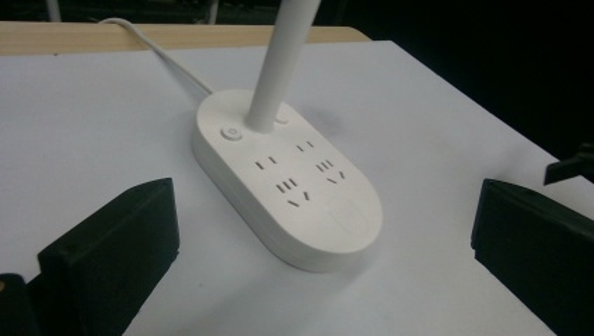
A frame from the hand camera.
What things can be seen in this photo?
White power strip base with a post, cord, table, gripper fingers

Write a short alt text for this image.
Gripper over a white device with power sockets

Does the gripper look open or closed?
Open

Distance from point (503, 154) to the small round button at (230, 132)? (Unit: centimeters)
About 42.5 centimeters, straight-line.

